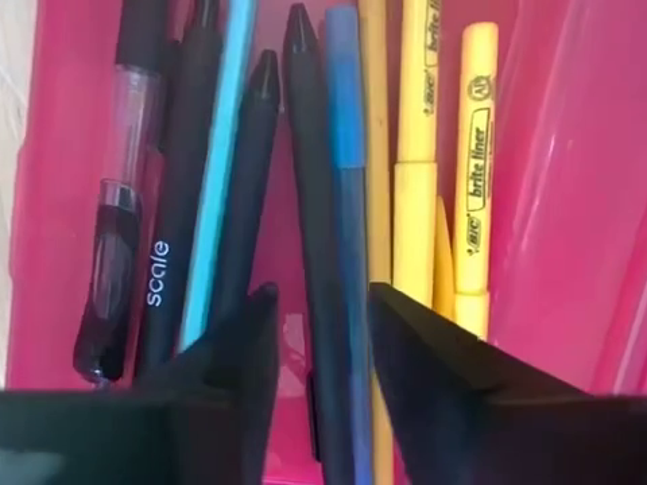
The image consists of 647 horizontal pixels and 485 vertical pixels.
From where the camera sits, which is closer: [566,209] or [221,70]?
[221,70]

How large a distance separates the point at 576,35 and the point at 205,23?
11.0 cm

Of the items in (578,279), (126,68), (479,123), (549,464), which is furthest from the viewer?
(578,279)

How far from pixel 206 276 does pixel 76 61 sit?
0.226ft

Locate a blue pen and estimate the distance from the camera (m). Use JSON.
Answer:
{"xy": [347, 150], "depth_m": 0.117}

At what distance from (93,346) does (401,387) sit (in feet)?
0.259

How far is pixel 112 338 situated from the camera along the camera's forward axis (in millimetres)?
110

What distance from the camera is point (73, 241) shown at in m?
0.118

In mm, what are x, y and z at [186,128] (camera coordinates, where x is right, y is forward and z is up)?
(-35, 108, 29)

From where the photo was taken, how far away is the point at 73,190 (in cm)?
11.6

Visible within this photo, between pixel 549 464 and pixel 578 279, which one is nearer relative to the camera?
pixel 549 464

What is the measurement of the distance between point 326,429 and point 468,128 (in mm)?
94

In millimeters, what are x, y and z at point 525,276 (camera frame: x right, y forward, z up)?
(64, 145, -11)

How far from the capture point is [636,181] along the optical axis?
148mm

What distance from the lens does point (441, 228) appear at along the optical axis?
130mm

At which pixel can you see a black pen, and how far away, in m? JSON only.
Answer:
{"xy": [303, 162], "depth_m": 0.116}

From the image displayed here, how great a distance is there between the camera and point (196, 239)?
0.367ft

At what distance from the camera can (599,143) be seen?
0.472 ft

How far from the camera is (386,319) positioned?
0.091m
